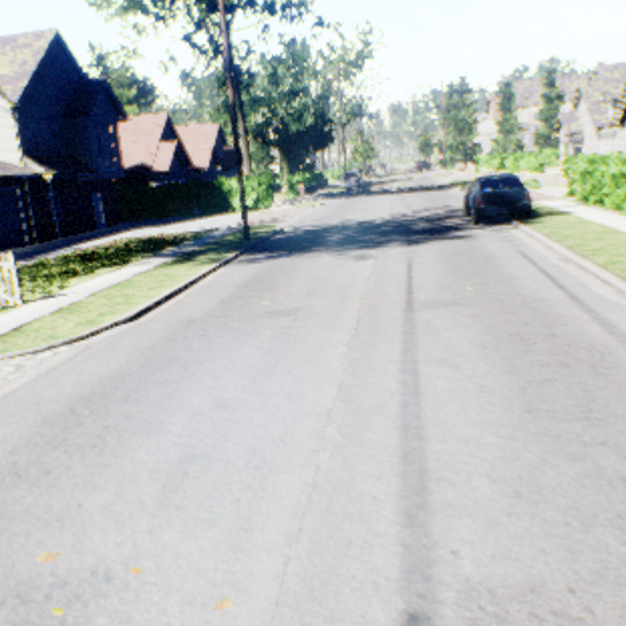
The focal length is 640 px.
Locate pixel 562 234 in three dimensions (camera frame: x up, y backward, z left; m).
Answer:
(2.16, -17.73, -6.75)

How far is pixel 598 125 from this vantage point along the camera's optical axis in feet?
187

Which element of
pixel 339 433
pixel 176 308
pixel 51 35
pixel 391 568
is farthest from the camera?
pixel 51 35

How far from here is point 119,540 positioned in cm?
473

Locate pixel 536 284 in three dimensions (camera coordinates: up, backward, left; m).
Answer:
(0.55, -12.25, -4.17)

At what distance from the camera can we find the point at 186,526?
4856 mm

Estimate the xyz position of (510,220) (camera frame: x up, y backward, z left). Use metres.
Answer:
(3.22, -22.42, -6.76)

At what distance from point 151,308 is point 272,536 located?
9.26m

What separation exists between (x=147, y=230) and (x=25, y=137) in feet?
25.1

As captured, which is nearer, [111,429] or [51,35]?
[111,429]

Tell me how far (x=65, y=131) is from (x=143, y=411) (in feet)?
109

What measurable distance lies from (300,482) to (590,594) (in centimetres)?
234

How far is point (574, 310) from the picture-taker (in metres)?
10.1

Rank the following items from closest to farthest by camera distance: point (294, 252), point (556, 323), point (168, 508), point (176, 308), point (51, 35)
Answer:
point (168, 508), point (556, 323), point (176, 308), point (294, 252), point (51, 35)

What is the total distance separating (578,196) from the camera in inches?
1036

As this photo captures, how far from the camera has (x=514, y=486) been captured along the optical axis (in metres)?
5.04

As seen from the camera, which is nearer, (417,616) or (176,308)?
(417,616)

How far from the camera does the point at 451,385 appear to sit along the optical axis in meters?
7.29

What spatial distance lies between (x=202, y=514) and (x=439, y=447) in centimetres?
216

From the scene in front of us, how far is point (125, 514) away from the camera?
509 cm

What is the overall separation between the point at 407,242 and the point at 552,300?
9215mm

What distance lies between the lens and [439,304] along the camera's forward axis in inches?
444

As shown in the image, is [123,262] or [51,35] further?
[51,35]
